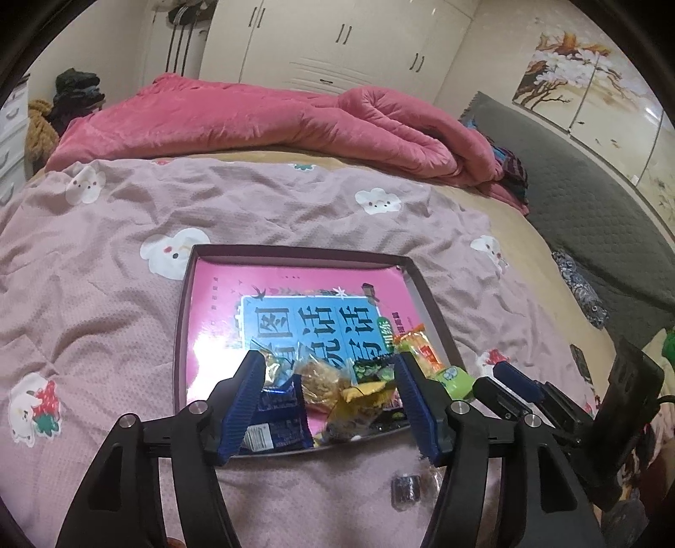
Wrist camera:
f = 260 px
Of the spot at pixel <145, 112> and the spot at pixel <459, 287>, the more distant from the viewpoint is the spot at pixel <145, 112>.
The actual distance between the spot at pixel <166, 245> and the spot at pixel <388, 439> is close to 34.6 centimeters.
Of the spot at pixel <166, 245> and the spot at pixel <250, 433>, nearest the camera position is the spot at pixel <250, 433>.
